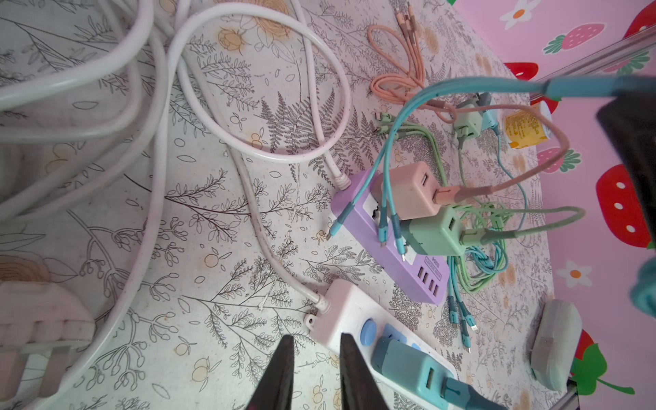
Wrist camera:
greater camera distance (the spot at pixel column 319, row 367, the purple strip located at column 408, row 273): the purple strip located at column 408, row 273
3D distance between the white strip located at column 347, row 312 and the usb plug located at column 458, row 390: 3.5 in
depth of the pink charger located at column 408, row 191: 7.3 in
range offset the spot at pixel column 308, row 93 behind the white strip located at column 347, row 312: 1.7 in
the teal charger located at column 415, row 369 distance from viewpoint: 6.6 in
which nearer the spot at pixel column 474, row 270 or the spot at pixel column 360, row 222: the spot at pixel column 360, row 222
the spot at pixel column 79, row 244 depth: 5.1 in
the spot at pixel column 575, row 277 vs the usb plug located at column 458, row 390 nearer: the usb plug located at column 458, row 390
